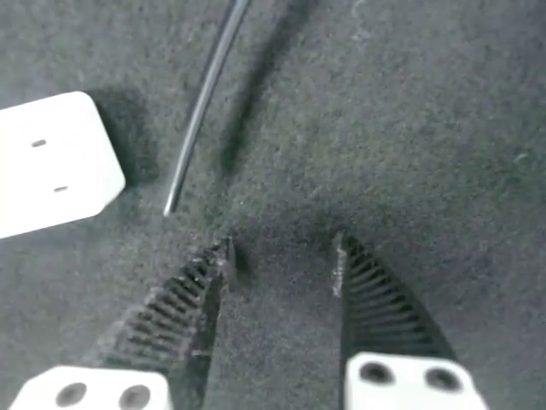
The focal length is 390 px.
the surface at (490, 50) or the surface at (373, 395) in front: the surface at (373, 395)
sensor-to-surface at (318, 20) distance: 102 mm
the surface at (419, 120) depth: 110 mm
the surface at (274, 219) depth (from camera): 120 mm
depth of the surface at (191, 191): 118 mm
